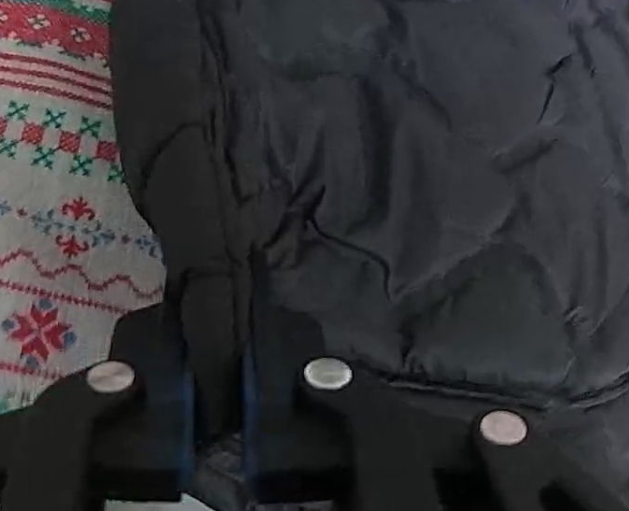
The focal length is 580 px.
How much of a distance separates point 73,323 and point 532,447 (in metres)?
0.104

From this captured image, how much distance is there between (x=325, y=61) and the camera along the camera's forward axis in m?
0.173

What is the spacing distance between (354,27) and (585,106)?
12.5 cm

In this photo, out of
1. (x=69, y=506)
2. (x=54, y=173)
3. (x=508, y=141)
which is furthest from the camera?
(x=508, y=141)

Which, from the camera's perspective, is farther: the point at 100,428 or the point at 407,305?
the point at 407,305

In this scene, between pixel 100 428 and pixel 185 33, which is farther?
pixel 185 33

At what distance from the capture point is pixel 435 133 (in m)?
0.183

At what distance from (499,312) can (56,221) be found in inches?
5.17

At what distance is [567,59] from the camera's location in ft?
0.794

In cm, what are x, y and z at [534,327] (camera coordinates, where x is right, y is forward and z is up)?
(7.2, 17.7, -2.6)

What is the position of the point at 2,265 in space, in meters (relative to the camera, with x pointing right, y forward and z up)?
(-0.075, 0.125, -0.005)

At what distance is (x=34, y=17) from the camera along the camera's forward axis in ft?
0.501

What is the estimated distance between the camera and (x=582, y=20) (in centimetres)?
28.3

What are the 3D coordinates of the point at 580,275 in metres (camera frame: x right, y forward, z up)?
(0.098, 0.196, -0.011)

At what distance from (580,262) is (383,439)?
0.154m

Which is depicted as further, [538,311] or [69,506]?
[538,311]

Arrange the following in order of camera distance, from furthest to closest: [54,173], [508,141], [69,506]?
[508,141] → [54,173] → [69,506]

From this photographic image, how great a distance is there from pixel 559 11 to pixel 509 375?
0.656 feet

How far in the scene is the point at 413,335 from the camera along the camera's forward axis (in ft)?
0.521

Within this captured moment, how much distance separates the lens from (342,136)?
16.6 cm

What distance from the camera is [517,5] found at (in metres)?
0.236

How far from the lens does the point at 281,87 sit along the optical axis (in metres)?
0.162

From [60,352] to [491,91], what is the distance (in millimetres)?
171
